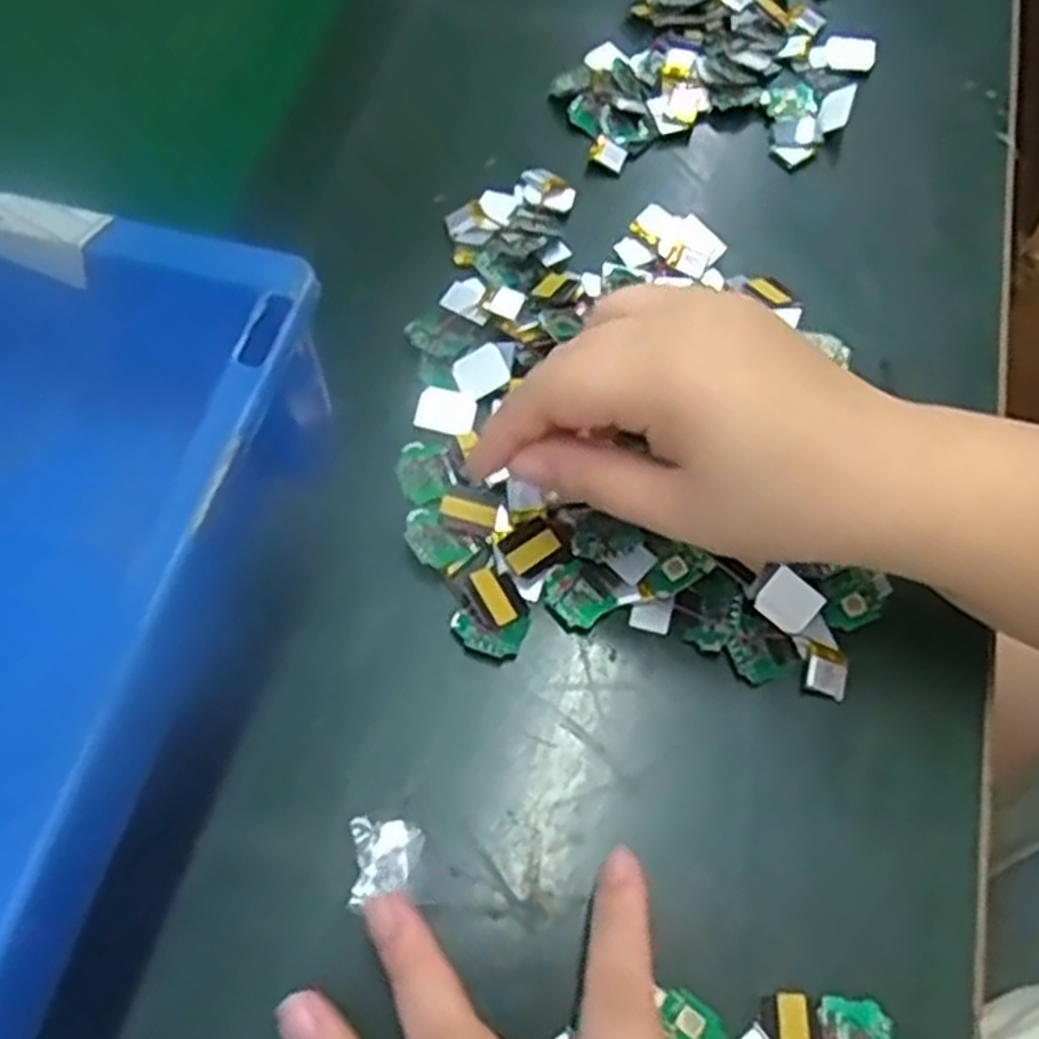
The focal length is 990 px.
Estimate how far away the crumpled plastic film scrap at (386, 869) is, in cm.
31.3
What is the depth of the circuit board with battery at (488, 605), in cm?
34.7
